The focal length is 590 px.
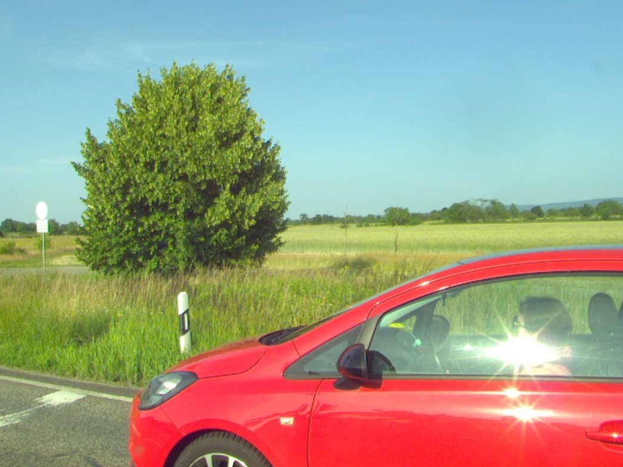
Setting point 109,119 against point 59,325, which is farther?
point 109,119

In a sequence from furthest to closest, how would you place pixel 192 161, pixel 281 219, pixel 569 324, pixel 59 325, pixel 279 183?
1. pixel 281 219
2. pixel 279 183
3. pixel 192 161
4. pixel 59 325
5. pixel 569 324

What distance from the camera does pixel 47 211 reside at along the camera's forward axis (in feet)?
64.2

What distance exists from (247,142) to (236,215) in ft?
7.20

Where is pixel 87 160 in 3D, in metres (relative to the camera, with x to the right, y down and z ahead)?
(-7.29, -2.30, 18.25)

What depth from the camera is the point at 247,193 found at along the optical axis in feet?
60.4

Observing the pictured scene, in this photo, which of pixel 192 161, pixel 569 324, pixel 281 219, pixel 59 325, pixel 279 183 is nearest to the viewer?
pixel 569 324

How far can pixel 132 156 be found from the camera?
55.5 feet

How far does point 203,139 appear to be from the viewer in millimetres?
16825

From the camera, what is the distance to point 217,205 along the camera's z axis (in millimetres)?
17238

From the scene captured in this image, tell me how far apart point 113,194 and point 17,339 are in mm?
9889

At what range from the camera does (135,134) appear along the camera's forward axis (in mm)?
17009

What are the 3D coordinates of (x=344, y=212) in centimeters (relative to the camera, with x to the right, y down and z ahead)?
(168, -109, 3302)

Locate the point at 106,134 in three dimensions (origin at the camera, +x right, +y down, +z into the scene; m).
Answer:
(-6.38, -2.98, 17.50)

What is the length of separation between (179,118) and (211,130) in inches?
42.9

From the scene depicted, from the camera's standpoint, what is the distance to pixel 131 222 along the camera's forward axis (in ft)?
55.2

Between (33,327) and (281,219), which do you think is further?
(281,219)

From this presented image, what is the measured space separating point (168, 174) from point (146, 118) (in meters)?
1.86

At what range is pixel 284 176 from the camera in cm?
1953

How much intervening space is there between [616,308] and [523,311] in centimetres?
33

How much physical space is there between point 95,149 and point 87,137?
443 millimetres

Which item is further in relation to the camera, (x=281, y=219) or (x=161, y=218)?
(x=281, y=219)

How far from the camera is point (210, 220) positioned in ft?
55.5
